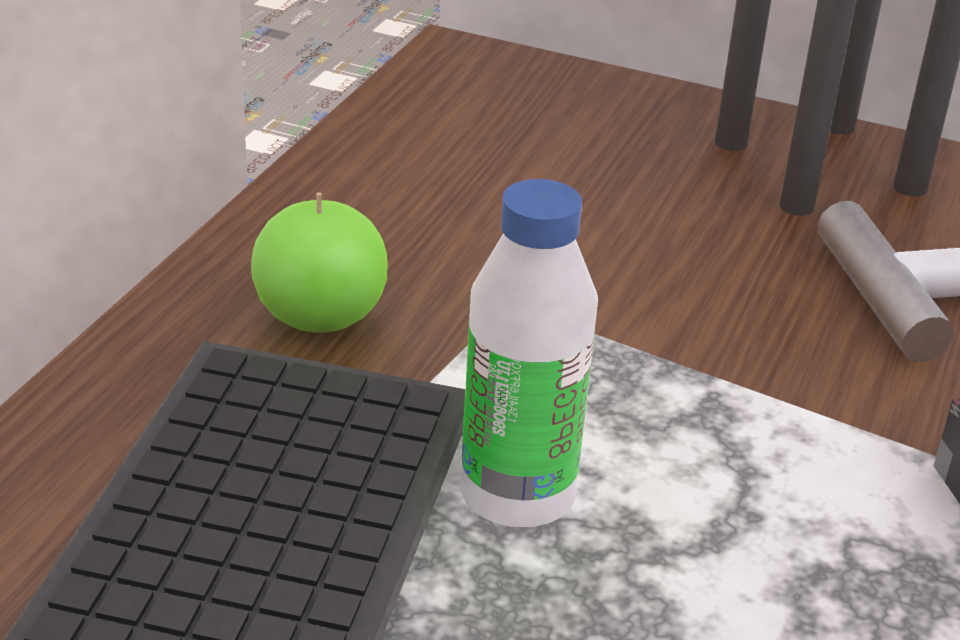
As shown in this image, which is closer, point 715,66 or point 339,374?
point 339,374

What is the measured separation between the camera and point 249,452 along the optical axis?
0.65 m

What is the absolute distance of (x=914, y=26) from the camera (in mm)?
971

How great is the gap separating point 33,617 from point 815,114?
485 millimetres

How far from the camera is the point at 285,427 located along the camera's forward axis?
666 mm

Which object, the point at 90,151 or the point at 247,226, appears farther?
the point at 90,151

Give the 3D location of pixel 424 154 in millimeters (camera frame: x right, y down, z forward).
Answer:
(-32, -97, 905)

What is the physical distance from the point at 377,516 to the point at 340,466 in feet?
0.11

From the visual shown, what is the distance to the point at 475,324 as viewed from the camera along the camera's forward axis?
0.60 metres

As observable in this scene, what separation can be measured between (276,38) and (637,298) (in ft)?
6.78

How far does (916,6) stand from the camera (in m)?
0.96

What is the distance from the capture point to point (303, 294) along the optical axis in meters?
0.72

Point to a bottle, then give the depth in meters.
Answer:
[528, 361], 0.597 meters

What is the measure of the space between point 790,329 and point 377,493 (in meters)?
0.25

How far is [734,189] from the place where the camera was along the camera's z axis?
889mm

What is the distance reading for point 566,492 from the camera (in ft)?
2.12

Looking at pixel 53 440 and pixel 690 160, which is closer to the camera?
pixel 53 440

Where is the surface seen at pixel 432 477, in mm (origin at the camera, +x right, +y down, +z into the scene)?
(-20, 66, 648)
